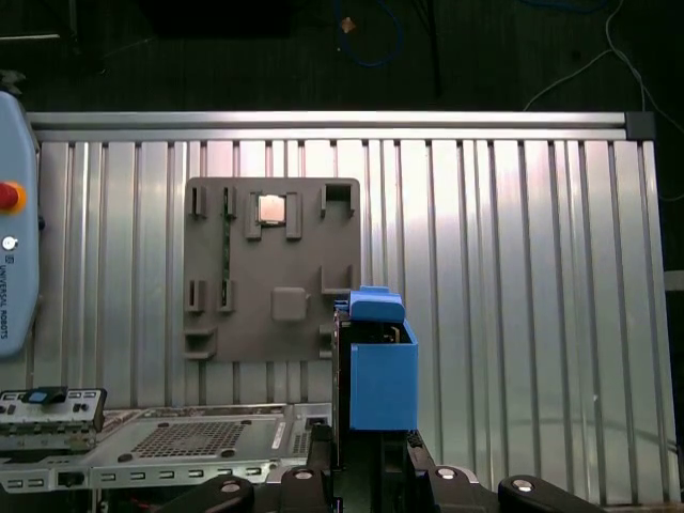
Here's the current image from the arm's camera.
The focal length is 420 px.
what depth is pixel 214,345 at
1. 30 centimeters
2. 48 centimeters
2. 48 centimeters
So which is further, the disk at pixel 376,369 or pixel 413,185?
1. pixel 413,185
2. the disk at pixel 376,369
1. pixel 413,185
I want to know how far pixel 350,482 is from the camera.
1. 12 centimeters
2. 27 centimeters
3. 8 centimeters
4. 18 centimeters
1. 12 centimeters
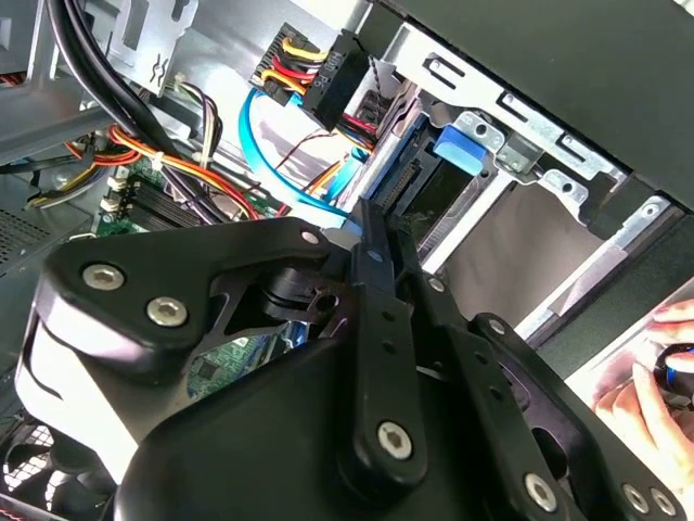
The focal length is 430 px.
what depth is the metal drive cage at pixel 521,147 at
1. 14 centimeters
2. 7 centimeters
1. 14 centimeters
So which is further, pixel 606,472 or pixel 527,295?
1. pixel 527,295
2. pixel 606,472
1. pixel 527,295
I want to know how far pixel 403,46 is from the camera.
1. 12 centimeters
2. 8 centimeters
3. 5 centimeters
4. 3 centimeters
1. 12 centimeters
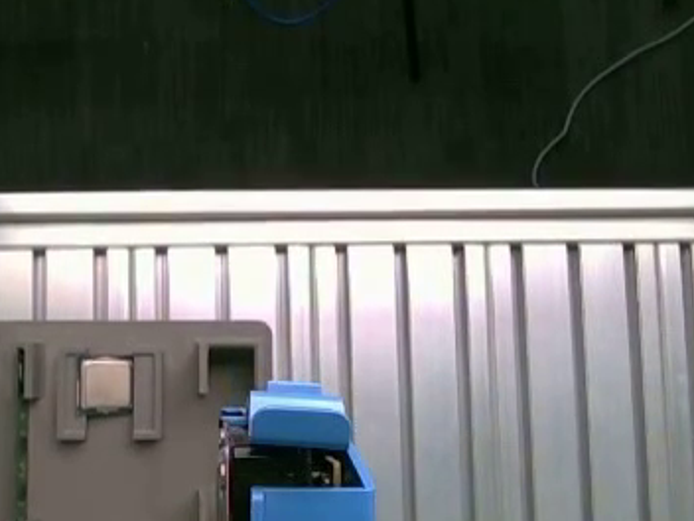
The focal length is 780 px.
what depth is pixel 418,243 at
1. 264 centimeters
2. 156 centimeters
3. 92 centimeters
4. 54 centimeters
4. 54 centimeters
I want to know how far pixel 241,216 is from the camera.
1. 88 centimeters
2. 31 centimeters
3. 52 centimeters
3. 52 centimeters
